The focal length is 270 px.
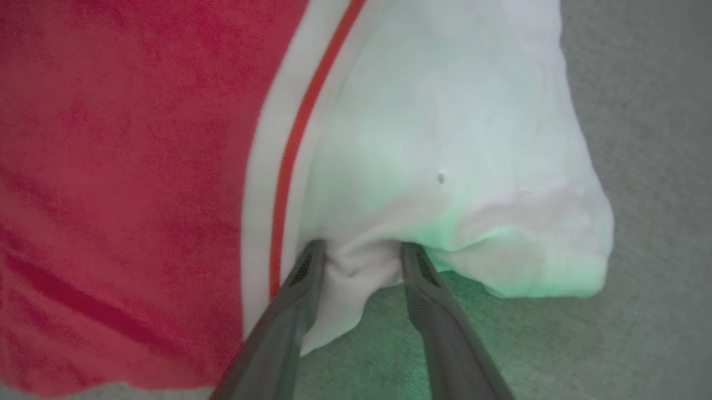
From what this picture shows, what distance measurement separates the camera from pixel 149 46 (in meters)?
0.082

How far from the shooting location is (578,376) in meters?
0.107

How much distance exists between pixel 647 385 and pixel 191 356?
189mm

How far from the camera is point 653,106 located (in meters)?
0.107

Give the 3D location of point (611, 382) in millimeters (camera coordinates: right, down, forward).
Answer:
(109, 78, 110)

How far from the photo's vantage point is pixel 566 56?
0.327 ft

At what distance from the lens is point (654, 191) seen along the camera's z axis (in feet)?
0.355

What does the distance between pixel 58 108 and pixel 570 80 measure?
0.175 metres

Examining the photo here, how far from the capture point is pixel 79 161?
0.083 metres

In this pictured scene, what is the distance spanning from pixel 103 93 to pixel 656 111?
0.205 metres

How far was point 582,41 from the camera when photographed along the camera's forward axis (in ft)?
0.332

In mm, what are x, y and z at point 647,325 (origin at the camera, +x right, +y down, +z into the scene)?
(125, 54, 110)

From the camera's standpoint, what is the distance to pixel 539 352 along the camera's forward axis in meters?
0.103

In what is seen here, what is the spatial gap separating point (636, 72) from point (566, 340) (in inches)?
4.41

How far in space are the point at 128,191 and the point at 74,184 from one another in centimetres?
1.6

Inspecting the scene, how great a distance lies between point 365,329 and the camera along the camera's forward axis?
0.096 metres

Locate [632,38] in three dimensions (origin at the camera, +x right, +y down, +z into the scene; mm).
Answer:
(114, -66, 105)

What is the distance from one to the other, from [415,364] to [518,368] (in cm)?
4.2
